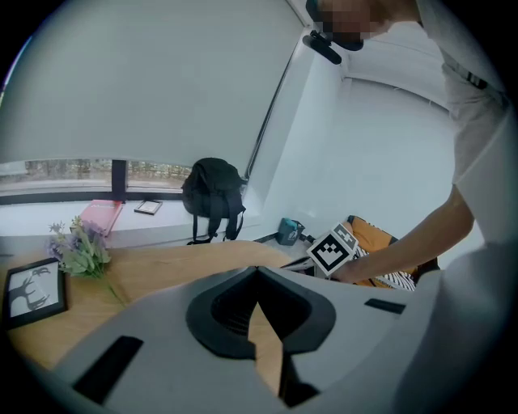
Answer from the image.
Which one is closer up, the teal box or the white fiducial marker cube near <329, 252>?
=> The white fiducial marker cube.
